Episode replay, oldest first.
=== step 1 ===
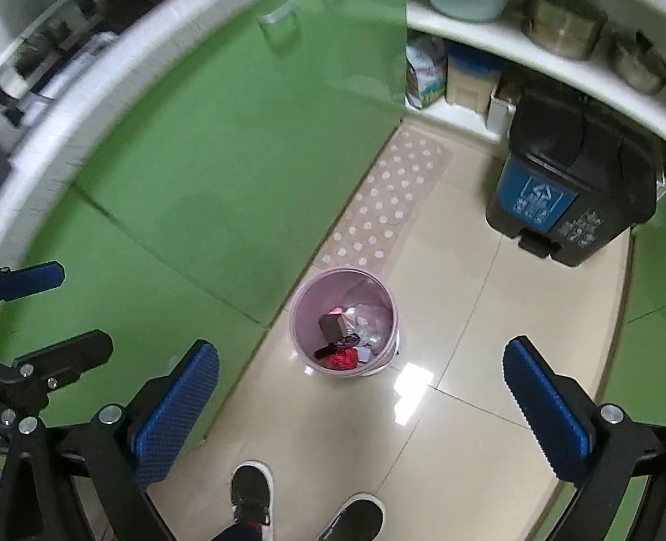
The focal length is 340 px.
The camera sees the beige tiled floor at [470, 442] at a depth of 75 cm.
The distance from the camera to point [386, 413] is 82 cm.
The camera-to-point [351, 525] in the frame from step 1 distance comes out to 68 cm.
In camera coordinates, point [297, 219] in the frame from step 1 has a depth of 76 cm.
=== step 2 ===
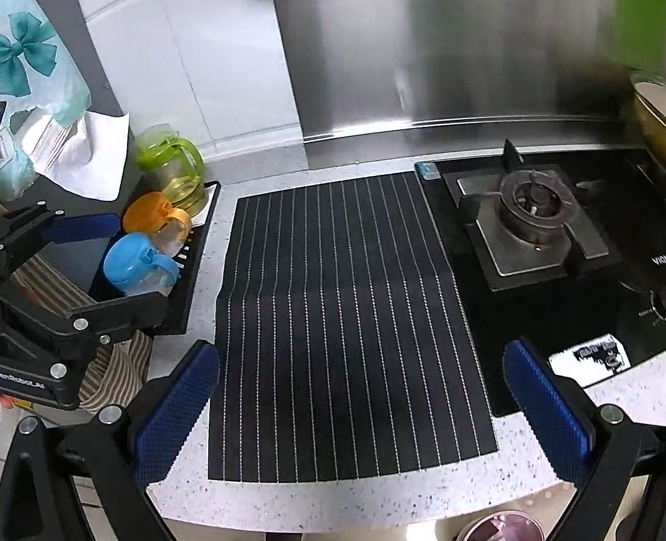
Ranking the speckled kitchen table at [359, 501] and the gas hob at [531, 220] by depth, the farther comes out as the gas hob.
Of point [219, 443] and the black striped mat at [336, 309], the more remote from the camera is the black striped mat at [336, 309].
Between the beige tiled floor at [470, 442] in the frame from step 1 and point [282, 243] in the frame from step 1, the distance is 69 cm.
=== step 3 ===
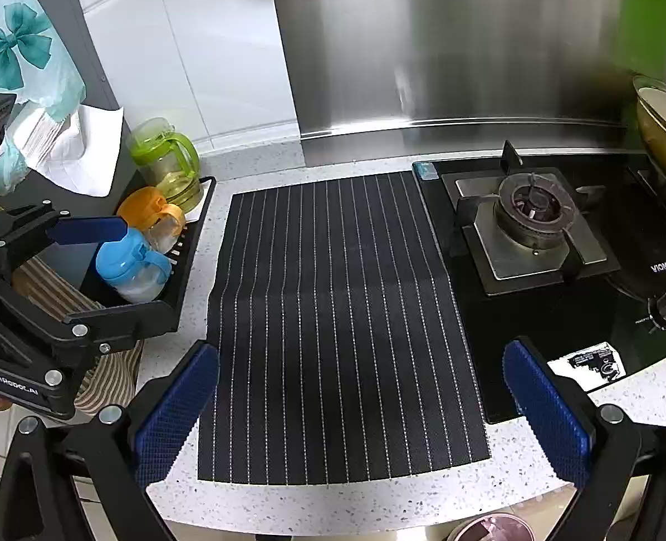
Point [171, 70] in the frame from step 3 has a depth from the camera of 42 cm.
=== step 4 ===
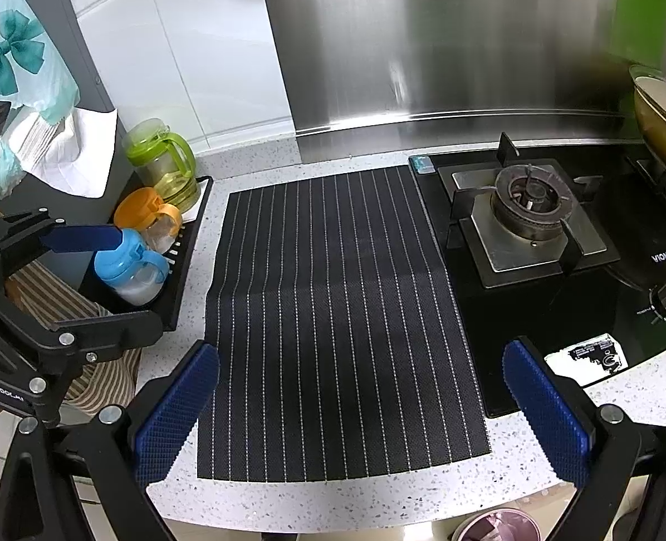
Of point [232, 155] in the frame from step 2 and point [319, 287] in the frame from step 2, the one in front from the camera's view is point [319, 287] in the frame from step 2.
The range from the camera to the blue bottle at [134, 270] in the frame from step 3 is 39 cm.
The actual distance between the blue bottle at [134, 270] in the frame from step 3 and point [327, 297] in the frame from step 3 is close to 25 cm.
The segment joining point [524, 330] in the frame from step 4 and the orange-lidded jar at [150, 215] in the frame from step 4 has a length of 51 cm.
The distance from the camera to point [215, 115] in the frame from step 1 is 39 cm.
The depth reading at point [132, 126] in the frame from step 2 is 49 cm.
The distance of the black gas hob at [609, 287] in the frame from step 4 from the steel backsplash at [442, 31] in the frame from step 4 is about 43 cm.
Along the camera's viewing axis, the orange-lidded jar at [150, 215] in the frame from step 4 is 44 cm out.
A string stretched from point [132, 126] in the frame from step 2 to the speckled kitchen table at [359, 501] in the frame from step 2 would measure 64 cm.
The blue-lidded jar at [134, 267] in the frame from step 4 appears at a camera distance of 39 cm.
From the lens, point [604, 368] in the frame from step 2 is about 29 cm away.
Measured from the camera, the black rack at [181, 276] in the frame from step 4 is 47 cm away.
